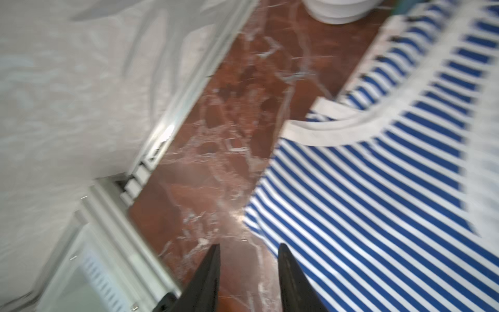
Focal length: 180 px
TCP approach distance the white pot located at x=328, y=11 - 16.5 cm
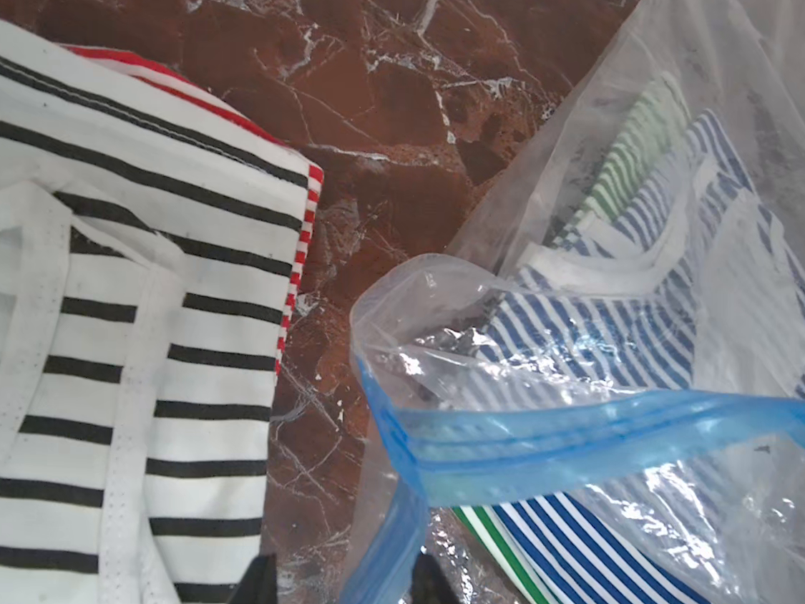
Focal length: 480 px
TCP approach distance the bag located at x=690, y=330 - 19.5 cm
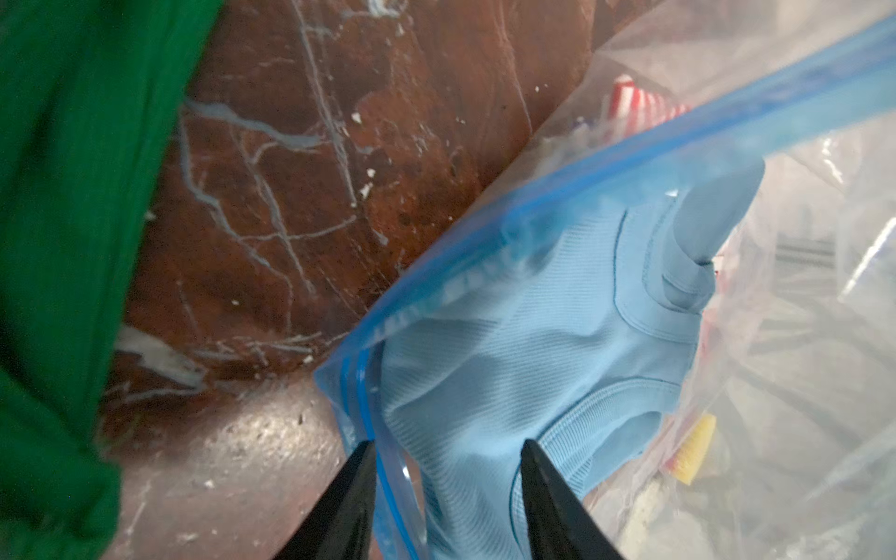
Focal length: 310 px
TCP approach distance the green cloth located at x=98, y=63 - 0.7 cm
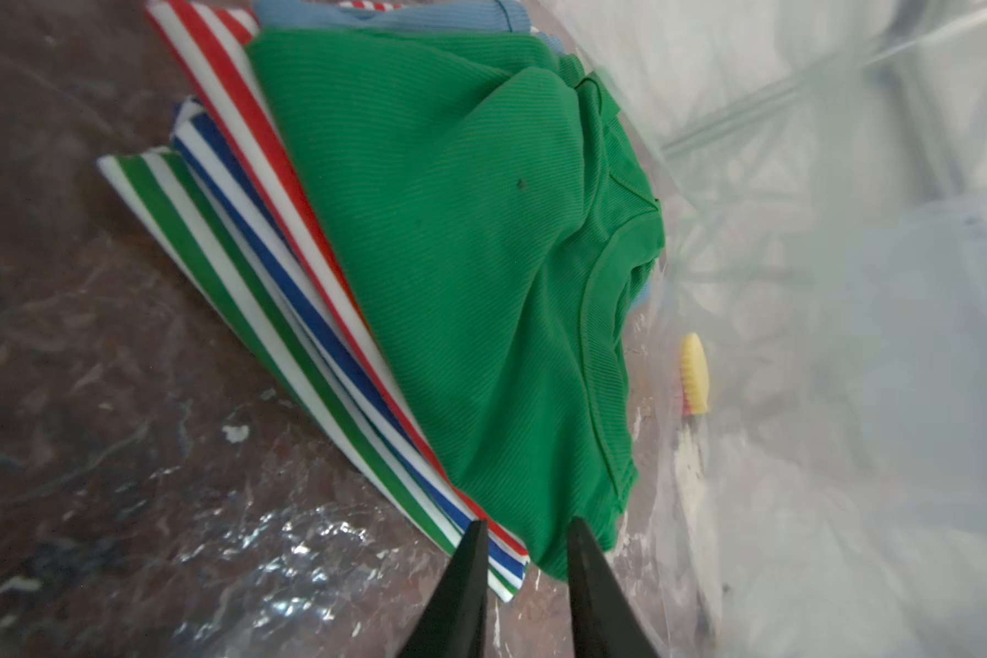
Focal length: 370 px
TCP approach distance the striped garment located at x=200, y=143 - 4.3 cm
